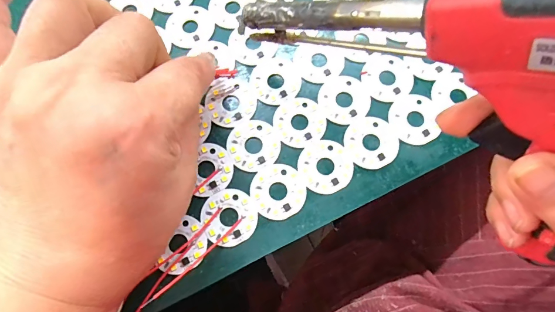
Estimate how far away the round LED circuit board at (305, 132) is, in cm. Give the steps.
Opposite edges: (272, 122), (326, 122)
Physical span ~ 3.2 cm
Span in pixels = 326 - 272 = 54 px
Focal length ~ 350 px
Depth = focal length * physical span / span in pixels = 350 * 3.2 / 54 = 20.7 cm
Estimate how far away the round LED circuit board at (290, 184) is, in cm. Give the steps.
Opposite edges: (249, 192), (307, 193)
Physical span ~ 3.2 cm
Span in pixels = sqrt((307 - 249)**2 + (193 - 192)**2) = 58 px
Depth = focal length * physical span / span in pixels = 350 * 3.2 / 58 = 19.3 cm
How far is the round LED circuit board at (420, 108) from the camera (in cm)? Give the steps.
Opposite edges: (388, 114), (436, 114)
Physical span ~ 2.9 cm
Span in pixels = 436 - 388 = 48 px
Depth = focal length * physical span / span in pixels = 350 * 2.9 / 48 = 21.1 cm
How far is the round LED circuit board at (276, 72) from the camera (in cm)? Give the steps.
Opposite edges: (257, 98), (301, 76)
Physical span ~ 3.0 cm
Span in pixels = sqrt((301 - 257)**2 + (98 - 76)**2) = 49 px
Depth = focal length * physical span / span in pixels = 350 * 3.0 / 49 = 21.4 cm
